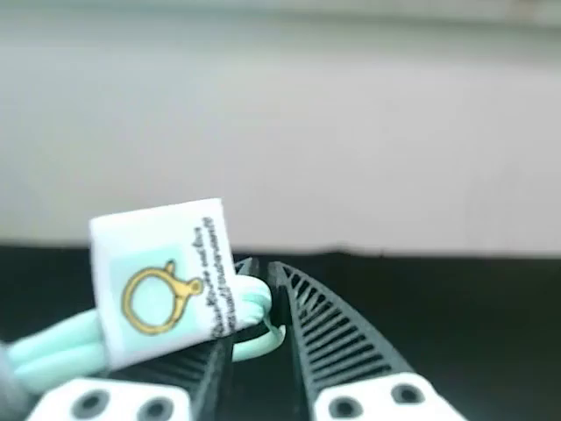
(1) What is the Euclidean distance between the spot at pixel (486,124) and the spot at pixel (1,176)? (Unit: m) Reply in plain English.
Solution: That's roughly 0.469 meters.
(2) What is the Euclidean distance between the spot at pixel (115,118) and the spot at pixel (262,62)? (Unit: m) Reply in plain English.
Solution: That's roughly 0.143 meters.
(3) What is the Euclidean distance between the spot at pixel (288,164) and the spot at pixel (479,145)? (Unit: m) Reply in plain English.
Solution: That's roughly 0.191 meters.
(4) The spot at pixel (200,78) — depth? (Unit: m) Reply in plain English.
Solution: Roughly 0.348 meters from the viewpoint.
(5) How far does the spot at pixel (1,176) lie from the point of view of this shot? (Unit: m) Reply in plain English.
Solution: It's about 0.380 meters away.
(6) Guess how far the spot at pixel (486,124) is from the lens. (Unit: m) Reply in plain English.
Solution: It's roughly 0.384 meters from the lens.
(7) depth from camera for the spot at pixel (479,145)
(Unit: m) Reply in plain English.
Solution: The camera is 0.395 meters from the spot at pixel (479,145).
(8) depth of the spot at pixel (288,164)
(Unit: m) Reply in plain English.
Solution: I'd say 0.406 meters.
